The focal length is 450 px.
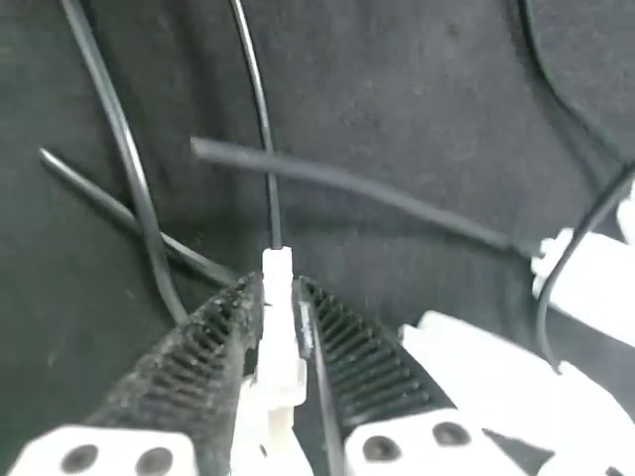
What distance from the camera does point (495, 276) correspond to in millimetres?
174

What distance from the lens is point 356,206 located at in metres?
0.157

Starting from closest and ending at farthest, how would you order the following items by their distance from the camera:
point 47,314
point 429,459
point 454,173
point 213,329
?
point 429,459 < point 213,329 < point 47,314 < point 454,173

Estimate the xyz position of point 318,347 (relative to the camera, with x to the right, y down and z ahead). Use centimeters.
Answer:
(0.2, 2.8, 10.8)

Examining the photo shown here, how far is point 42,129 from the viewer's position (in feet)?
0.433

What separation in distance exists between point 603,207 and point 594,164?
0.018 meters

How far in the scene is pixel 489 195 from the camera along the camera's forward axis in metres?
0.167

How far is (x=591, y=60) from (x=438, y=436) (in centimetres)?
15.6

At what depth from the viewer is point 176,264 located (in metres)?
0.147

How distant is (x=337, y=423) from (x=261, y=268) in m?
0.077

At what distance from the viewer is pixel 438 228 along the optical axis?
0.165 m

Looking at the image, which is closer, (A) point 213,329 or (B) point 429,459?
(B) point 429,459

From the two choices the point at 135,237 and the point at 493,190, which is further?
the point at 493,190

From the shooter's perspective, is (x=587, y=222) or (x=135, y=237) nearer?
(x=135, y=237)

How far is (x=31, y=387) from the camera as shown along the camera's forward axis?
144 millimetres

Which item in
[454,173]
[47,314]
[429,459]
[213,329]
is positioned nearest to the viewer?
[429,459]

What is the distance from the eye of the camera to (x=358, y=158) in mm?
154

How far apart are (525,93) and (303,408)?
13.9cm

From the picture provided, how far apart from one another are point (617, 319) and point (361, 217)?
0.335 ft

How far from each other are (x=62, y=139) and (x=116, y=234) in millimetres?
32

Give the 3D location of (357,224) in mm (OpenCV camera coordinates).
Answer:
(16, -2, 158)

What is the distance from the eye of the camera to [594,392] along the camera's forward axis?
0.583 feet

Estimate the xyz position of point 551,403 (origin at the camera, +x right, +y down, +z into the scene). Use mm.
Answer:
(88, 63, 166)
